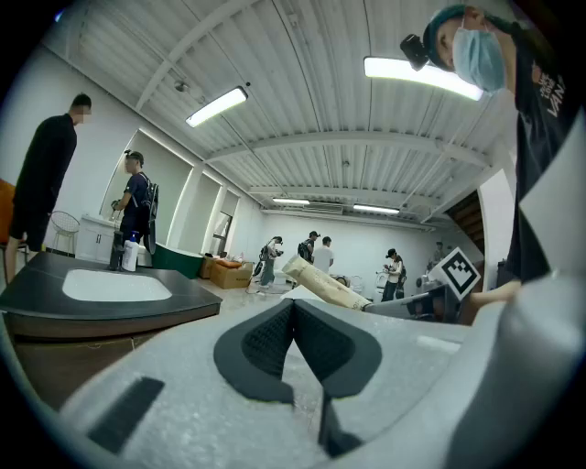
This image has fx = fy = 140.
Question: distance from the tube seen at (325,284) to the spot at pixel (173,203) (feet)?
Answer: ~12.6ft

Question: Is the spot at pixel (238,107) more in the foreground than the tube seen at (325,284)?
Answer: no

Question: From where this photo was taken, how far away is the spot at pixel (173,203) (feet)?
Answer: ~8.6ft

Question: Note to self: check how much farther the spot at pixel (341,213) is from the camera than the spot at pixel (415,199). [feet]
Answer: ~5.2ft

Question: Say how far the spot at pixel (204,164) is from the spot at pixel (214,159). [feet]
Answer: ~1.9ft

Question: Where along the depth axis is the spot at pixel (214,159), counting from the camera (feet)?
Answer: ~9.2ft

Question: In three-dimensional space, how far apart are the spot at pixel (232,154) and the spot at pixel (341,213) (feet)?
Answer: ~11.6ft

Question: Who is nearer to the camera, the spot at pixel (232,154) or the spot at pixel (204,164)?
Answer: the spot at pixel (232,154)

